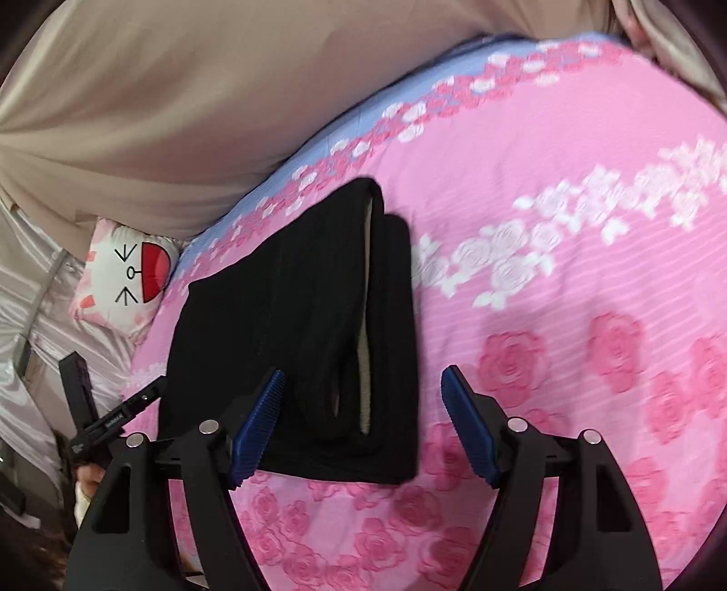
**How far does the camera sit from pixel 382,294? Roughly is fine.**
Roughly 17 centimetres from the viewpoint.

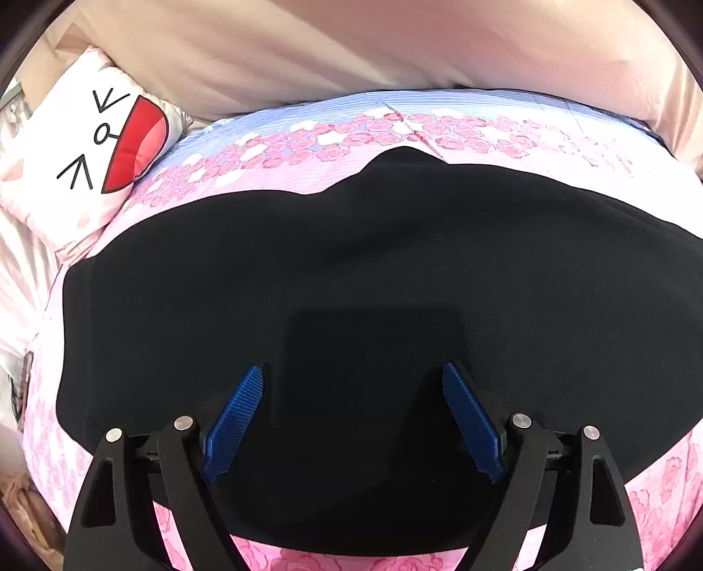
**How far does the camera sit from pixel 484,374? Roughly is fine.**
Roughly 11 centimetres from the viewpoint.

